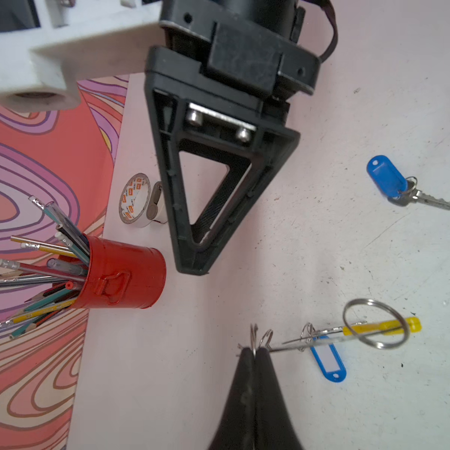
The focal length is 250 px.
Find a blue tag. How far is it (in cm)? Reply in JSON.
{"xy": [325, 353], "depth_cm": 25.1}
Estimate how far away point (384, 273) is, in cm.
24.1
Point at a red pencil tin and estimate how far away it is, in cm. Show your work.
Pixel: (128, 269)
Endpoints: (88, 273), (163, 288)
Apparent size = sqrt((163 - 88)^2 + (288 - 273)^2) = 76 px
Physical size: about 10.9 cm
Distance from the camera = focal length * physical size / apparent size = 250 * 10.9 / 76 = 35.9 cm
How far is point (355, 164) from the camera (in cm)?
28.0
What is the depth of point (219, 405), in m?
0.30
